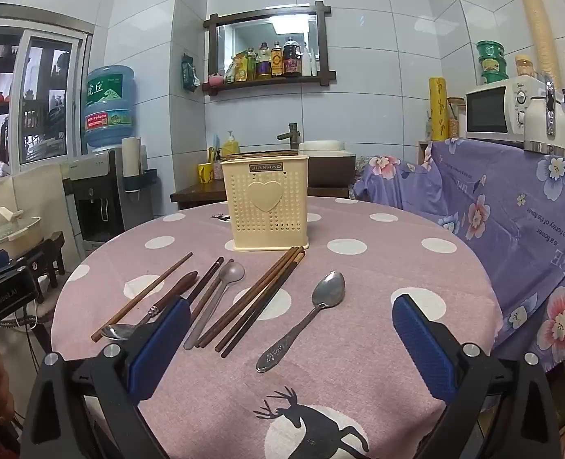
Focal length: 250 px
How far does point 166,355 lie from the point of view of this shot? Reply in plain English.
Looks like 3.2 inches.

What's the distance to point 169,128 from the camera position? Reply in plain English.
Close to 40.6 inches.

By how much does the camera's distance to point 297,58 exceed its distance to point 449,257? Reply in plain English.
Something like 30.1 inches.

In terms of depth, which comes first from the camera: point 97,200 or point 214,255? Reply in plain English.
Looks like point 214,255.

